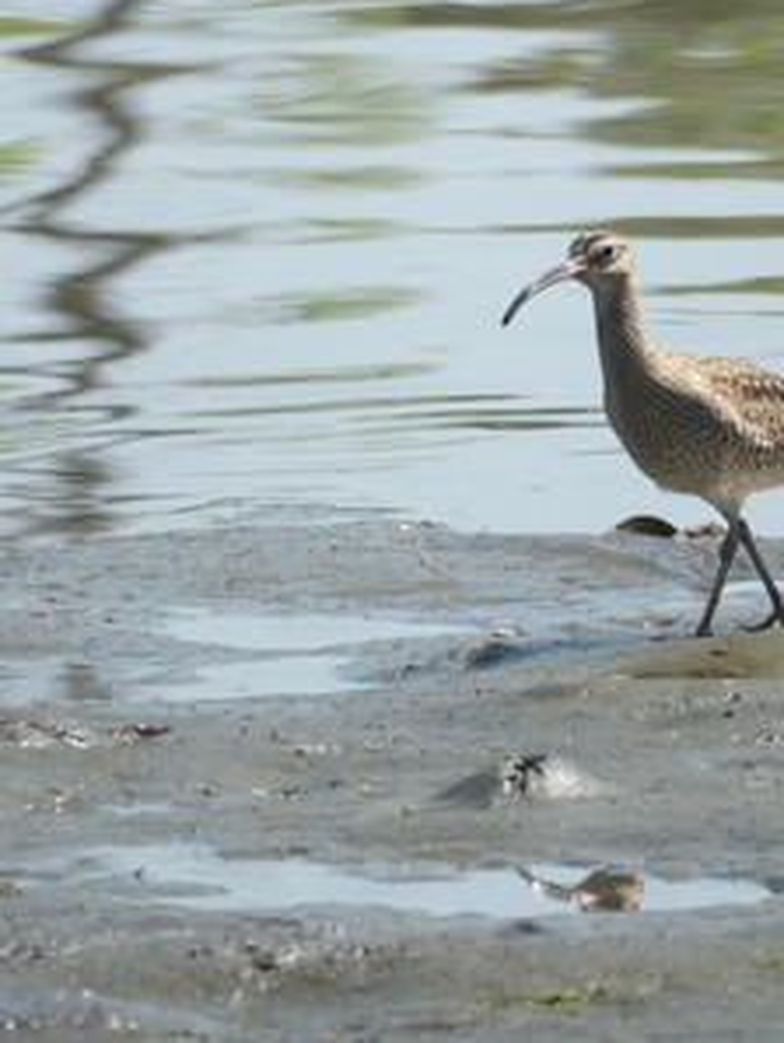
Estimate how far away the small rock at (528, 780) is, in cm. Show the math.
Opposite edges: (437, 798), (600, 785)
Real size ≈ 24.2 cm
Size in pixels = √((600 - 437)² + (798 - 785)²) = 164 px
Focal length ≈ 10730 px
Depth = focal length · real size / size in pixels = 10730 · 24.2 / 164 = 1583.3 cm
